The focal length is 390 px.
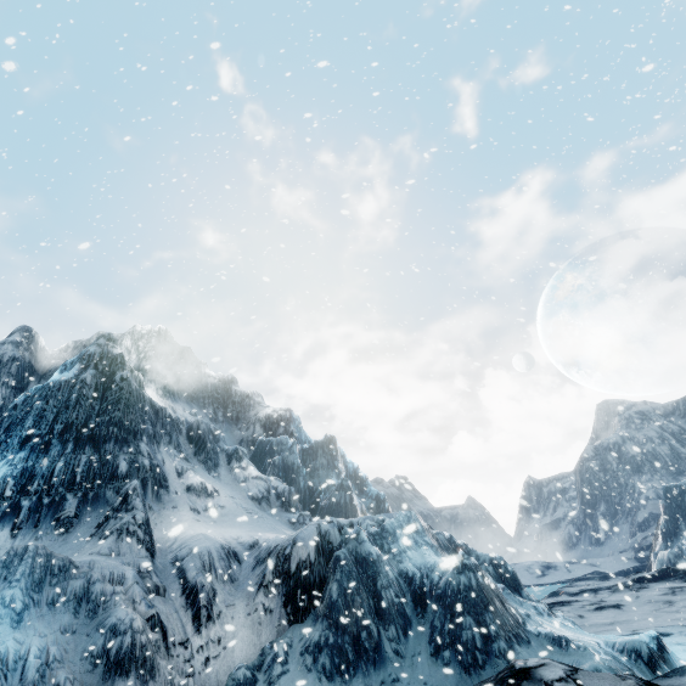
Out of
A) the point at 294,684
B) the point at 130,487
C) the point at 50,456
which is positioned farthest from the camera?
the point at 50,456

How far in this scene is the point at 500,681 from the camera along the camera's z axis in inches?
302

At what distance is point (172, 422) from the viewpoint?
27950mm

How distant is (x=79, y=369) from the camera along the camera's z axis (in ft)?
78.8

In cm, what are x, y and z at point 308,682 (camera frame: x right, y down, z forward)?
(-91, 886, 1010)

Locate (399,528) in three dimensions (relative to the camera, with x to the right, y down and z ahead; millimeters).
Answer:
(2226, 7358, 15338)

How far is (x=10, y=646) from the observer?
8151 millimetres

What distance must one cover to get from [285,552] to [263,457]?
1970cm

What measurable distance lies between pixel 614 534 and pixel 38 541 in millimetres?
85154

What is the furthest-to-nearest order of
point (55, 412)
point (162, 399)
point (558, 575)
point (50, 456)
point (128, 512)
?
point (558, 575), point (162, 399), point (55, 412), point (50, 456), point (128, 512)

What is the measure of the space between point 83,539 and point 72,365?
1259 cm

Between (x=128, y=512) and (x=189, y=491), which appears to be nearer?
(x=128, y=512)

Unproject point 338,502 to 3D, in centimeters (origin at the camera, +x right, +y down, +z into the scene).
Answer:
(-32, 1164, 2815)

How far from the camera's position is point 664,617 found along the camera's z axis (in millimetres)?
16473

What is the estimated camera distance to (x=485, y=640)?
1049 centimetres

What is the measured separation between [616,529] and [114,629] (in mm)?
85800

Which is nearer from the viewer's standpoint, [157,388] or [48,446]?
[48,446]

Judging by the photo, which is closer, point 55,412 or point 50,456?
point 50,456

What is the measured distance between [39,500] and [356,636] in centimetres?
1536

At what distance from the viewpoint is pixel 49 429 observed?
20.4 metres

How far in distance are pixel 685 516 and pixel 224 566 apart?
142ft

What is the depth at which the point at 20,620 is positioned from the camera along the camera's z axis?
8.70m

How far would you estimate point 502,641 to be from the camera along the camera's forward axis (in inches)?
410
